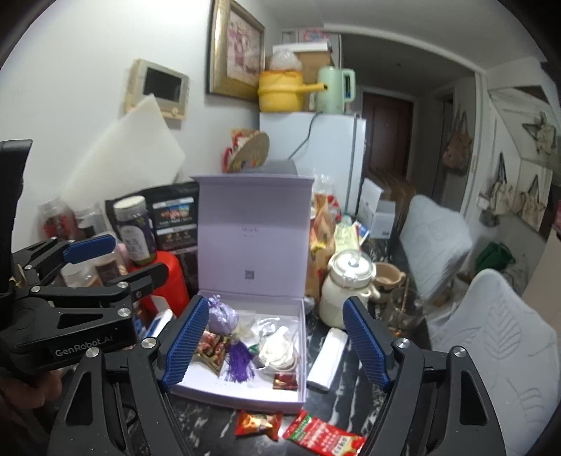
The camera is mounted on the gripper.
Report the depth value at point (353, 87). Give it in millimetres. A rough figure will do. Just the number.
776

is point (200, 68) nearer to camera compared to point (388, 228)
Yep.

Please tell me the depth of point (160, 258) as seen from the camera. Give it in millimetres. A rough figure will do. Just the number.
368

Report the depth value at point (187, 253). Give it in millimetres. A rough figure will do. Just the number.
437

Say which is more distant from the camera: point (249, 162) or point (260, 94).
point (260, 94)

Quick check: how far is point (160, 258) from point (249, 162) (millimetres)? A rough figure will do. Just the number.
458

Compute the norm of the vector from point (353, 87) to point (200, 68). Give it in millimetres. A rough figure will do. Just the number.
675

